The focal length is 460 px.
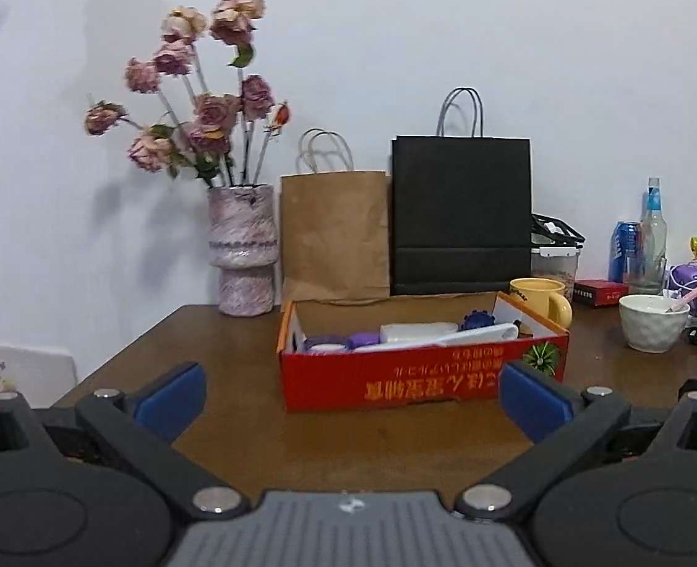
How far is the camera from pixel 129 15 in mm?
840

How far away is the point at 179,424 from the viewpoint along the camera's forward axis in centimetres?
12.2

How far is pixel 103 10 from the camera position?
837 mm

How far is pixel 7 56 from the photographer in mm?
857

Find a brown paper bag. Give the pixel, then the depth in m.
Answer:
[334,241], 0.865 m

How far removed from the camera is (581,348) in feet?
2.07

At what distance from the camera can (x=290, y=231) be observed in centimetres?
89.0

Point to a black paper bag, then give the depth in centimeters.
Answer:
[460,216], 80.5 centimeters

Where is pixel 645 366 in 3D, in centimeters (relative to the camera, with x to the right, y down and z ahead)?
(41.2, 12.2, 54.0)

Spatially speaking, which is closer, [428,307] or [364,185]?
[428,307]

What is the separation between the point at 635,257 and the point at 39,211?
138.7cm

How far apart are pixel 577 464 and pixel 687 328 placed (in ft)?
2.62

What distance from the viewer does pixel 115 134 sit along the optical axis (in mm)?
901

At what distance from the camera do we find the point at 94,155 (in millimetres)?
912

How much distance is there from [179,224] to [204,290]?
0.502 ft

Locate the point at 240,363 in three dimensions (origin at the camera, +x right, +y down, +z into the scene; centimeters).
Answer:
(-15.0, 11.3, 62.5)

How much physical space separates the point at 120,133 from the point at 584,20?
1.08 m

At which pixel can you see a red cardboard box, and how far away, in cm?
(418, 380), 48.6 cm

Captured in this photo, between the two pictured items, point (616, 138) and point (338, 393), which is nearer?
point (338, 393)

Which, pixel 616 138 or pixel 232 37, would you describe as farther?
pixel 616 138
